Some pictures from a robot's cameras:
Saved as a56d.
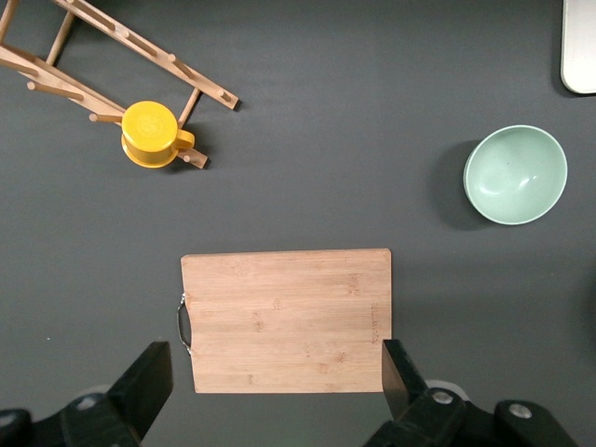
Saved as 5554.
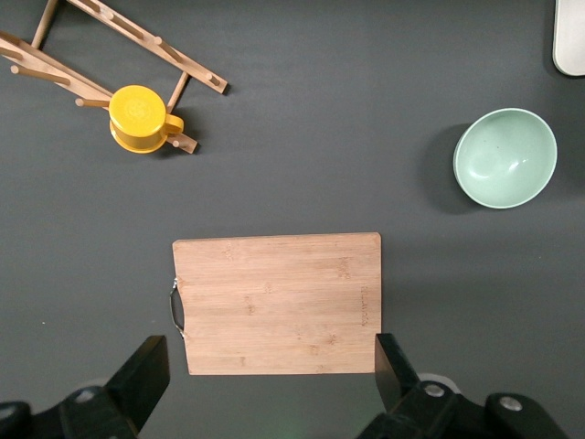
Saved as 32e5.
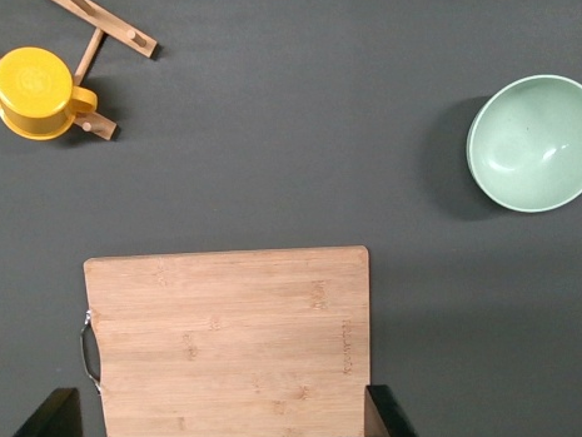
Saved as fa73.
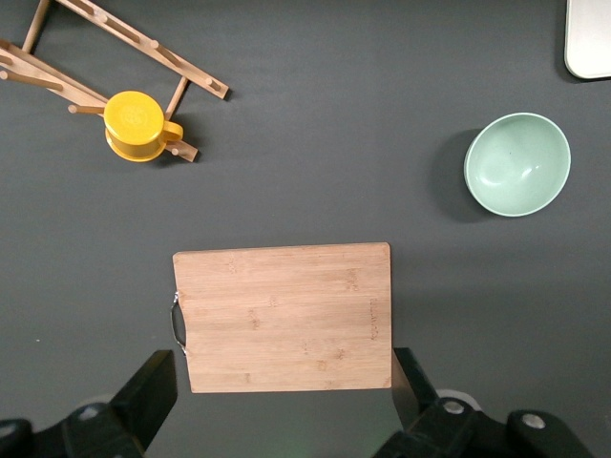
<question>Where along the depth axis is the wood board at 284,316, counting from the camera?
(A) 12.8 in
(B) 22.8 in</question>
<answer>B</answer>
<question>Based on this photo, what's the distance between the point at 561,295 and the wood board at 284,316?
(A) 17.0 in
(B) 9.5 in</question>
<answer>A</answer>
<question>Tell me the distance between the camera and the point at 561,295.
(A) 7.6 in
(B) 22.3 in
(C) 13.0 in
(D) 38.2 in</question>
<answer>B</answer>
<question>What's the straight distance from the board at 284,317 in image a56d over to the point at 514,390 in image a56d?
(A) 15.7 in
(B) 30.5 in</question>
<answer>A</answer>
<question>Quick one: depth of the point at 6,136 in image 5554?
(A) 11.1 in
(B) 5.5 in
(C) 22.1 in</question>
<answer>C</answer>
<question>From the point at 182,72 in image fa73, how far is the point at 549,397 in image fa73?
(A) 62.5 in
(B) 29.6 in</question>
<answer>B</answer>
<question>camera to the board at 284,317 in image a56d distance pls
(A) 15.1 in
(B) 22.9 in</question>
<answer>B</answer>
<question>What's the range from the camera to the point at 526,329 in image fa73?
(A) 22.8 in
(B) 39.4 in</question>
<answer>A</answer>
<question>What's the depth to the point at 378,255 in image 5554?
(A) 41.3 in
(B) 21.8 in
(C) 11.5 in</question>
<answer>B</answer>
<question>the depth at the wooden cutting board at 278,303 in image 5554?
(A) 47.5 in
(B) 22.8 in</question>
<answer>B</answer>
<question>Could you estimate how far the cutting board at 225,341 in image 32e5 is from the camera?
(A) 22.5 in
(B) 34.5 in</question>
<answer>A</answer>
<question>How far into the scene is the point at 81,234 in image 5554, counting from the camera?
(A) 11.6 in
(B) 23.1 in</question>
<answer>B</answer>
